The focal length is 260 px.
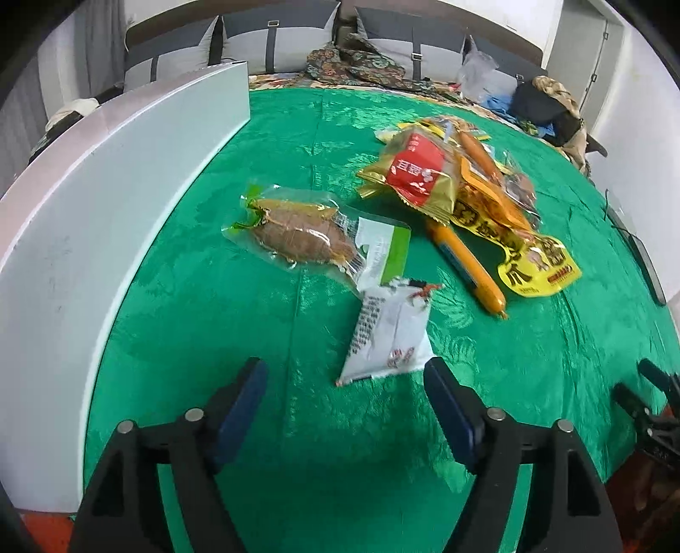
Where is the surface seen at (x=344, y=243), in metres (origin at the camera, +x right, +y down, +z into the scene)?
(0.000, -0.033, 0.171)

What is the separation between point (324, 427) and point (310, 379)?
0.027 m

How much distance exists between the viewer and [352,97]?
1.354 feet

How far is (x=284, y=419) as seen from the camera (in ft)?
0.391

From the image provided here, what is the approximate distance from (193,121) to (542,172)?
550mm

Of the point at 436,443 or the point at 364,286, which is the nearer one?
the point at 436,443

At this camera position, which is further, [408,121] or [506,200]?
[408,121]

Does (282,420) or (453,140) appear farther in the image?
(453,140)

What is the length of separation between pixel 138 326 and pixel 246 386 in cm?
11.3

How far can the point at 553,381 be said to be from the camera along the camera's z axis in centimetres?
13.8

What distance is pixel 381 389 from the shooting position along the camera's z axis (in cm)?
13.2

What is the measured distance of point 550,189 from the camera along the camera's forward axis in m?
0.309

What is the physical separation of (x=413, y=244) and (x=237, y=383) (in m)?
0.155

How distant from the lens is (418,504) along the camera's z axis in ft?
0.322

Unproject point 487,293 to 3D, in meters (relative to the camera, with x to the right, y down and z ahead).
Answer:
(0.098, 0.000, 0.161)

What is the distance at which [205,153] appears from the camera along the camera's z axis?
22.5cm

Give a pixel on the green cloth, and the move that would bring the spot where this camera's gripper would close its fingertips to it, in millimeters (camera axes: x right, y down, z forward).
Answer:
[272,447], offset (-35, 41, -20)

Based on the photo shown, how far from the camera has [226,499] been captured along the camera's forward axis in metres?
0.091
